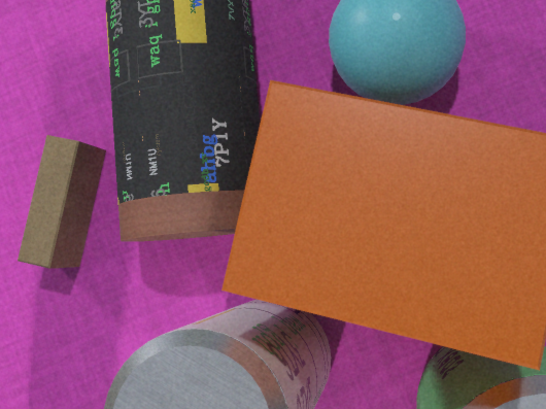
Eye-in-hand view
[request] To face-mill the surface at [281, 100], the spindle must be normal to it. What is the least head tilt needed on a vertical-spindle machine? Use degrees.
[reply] 0 degrees
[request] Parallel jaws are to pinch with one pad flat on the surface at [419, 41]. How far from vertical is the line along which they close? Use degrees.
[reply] 26 degrees
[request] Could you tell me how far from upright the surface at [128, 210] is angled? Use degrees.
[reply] 48 degrees
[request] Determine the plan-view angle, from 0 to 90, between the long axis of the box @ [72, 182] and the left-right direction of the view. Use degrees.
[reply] 78 degrees
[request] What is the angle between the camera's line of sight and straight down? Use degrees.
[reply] 10 degrees
